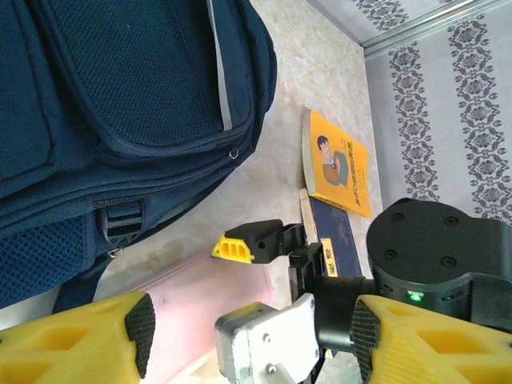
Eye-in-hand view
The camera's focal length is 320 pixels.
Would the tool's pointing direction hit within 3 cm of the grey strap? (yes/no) No
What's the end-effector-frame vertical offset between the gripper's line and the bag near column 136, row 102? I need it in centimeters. Up by 3.8 cm
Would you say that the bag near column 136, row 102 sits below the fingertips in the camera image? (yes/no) No
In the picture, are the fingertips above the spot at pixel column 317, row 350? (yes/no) Yes
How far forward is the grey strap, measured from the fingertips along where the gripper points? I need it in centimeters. About 17.9 cm
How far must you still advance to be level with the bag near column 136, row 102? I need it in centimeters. About 13.1 cm
